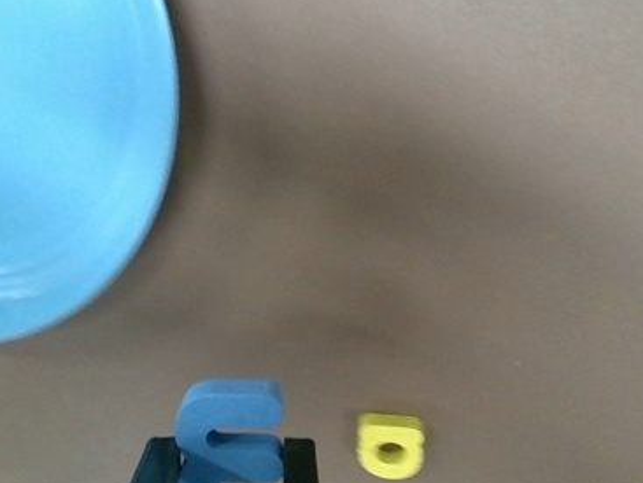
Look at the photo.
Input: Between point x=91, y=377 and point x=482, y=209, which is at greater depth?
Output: point x=91, y=377
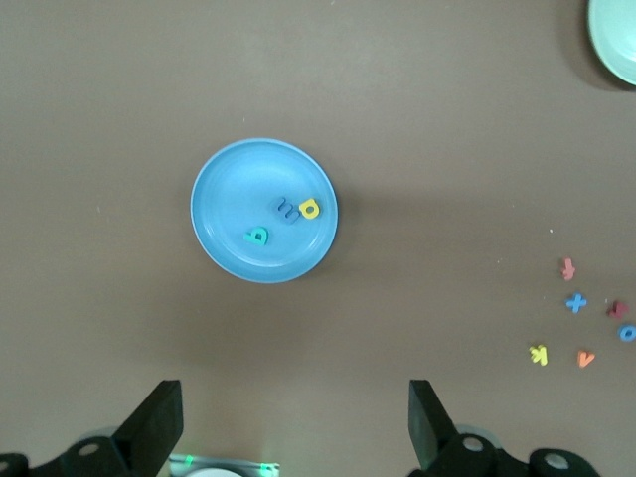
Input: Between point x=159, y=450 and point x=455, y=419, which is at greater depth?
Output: point x=455, y=419
